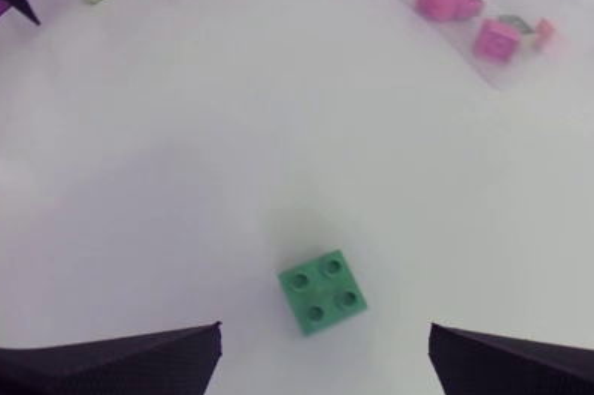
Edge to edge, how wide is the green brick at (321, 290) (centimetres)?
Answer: About 3 cm, judging by the image.
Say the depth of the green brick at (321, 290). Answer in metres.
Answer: 0.16 m or so.
